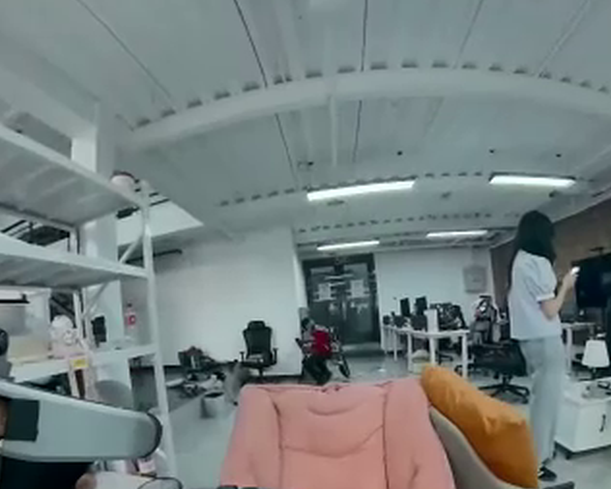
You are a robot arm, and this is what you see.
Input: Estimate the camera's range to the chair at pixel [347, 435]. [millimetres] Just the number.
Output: 796
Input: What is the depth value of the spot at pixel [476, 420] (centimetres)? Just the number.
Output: 60.6
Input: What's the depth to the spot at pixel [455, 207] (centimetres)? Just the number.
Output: 538.5
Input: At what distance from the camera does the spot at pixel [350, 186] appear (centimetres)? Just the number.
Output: 345.5
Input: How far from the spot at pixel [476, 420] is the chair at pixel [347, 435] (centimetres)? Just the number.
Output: 39.5
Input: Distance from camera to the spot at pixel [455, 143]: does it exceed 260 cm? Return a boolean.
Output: true
